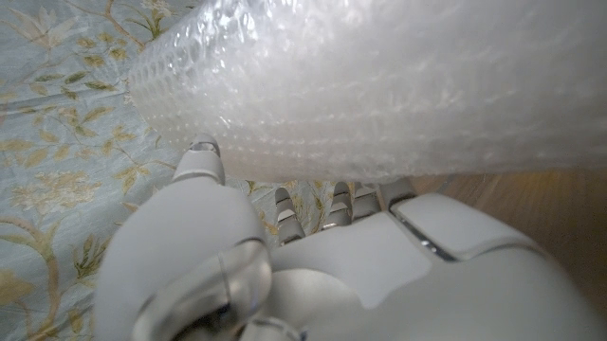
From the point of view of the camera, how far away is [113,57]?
1.530ft

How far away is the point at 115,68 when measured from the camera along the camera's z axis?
459 millimetres

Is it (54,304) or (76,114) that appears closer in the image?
(54,304)

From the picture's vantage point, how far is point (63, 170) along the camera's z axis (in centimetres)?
35.0

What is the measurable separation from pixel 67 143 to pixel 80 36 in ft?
0.803

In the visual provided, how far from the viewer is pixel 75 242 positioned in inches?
12.41

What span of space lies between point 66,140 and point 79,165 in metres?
0.051

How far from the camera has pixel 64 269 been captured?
0.301 meters

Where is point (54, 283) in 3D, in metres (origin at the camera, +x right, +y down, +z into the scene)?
(-0.338, 0.137, 0.293)

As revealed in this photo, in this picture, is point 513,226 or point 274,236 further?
point 274,236

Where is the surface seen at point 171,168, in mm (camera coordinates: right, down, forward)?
(-253, -15, 418)

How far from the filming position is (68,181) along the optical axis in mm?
346

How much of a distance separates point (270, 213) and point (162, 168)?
0.237 metres

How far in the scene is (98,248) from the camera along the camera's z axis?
1.070 feet

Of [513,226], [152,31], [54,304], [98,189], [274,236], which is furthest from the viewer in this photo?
[152,31]

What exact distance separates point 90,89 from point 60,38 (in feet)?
0.403

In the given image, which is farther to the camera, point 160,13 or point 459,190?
point 160,13

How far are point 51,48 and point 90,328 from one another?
48.5 cm

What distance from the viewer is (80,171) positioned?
35.8 centimetres

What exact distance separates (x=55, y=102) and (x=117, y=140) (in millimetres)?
118

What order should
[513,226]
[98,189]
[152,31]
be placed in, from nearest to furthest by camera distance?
[513,226] < [98,189] < [152,31]

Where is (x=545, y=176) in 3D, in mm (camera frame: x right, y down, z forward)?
(262, 0, 224)

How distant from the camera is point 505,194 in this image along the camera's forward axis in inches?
9.43
